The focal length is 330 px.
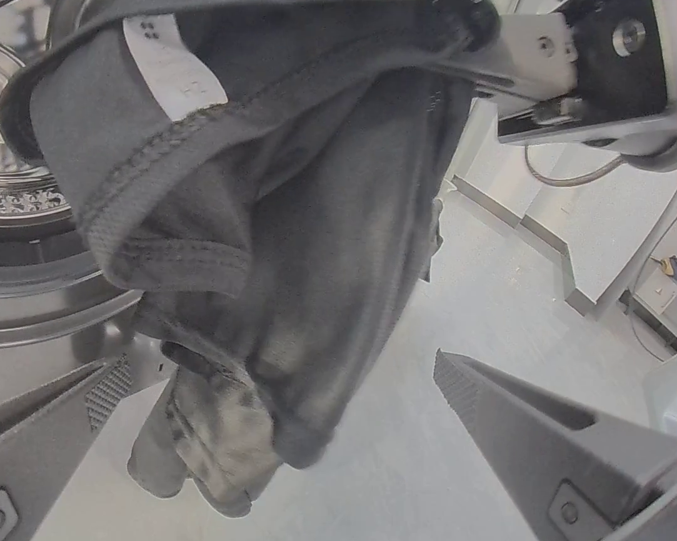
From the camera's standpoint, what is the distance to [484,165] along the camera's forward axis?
2238 mm

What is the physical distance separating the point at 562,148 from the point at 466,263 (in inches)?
52.74

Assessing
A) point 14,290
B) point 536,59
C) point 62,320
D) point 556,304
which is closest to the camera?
point 536,59

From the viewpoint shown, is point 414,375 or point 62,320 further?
point 414,375

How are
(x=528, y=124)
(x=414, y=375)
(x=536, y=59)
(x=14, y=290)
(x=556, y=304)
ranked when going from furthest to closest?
(x=556, y=304), (x=414, y=375), (x=14, y=290), (x=528, y=124), (x=536, y=59)

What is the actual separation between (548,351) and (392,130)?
138.8 centimetres

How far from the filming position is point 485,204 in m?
2.364

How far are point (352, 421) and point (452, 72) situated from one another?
64.4cm

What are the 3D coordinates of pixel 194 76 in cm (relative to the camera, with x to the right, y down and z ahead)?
(-3.5, -4.7, 6.4)

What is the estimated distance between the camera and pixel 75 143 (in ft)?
0.186

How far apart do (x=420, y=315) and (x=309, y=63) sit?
3.183 feet

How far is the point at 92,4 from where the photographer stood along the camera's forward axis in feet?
0.819

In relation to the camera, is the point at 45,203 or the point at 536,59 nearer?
the point at 536,59

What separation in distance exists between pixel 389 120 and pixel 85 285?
0.950 feet

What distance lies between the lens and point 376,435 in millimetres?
628

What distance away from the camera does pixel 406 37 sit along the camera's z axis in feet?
0.246

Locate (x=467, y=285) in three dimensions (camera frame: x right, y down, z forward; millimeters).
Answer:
(510, 70, 1284)

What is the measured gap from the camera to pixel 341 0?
0.221 ft

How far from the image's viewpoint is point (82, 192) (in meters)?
0.058

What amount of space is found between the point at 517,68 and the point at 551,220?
2.841 m

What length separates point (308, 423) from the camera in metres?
0.113

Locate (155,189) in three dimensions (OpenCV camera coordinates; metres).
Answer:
(-0.039, -0.016, 0.061)

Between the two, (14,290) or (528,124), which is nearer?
(528,124)
